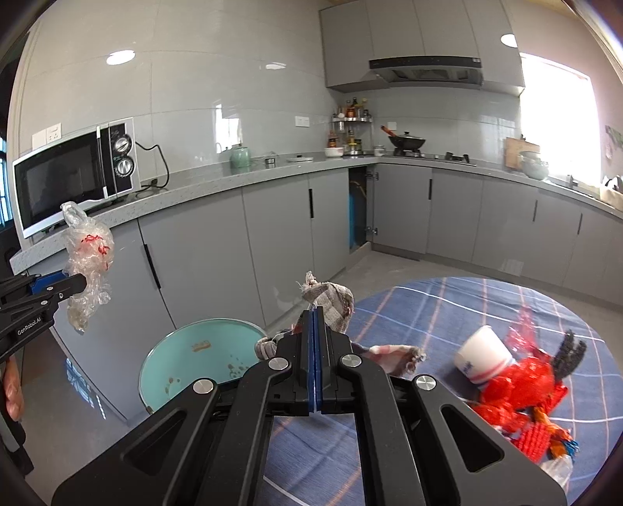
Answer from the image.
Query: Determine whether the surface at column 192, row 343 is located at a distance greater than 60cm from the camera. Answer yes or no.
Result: no
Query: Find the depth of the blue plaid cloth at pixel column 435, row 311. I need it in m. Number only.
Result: 0.350
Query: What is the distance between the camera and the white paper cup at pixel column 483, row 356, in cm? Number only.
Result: 19.8
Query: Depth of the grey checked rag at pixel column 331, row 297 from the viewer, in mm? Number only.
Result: 133
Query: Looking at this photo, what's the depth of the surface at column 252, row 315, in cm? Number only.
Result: 103.1
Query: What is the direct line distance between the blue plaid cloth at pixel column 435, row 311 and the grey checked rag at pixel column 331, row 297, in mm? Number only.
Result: 303
